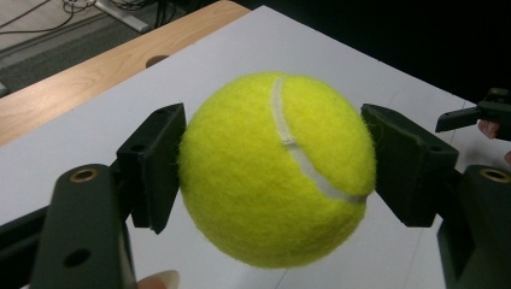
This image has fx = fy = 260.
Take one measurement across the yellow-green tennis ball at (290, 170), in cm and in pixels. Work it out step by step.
Actual size: about 6.5 cm
Edge pixels: (180, 170), (375, 170)
Size in pixels = 375 - 180 = 195 px
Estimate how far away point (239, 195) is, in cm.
7.5
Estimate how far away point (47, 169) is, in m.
0.260
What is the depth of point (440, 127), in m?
0.291
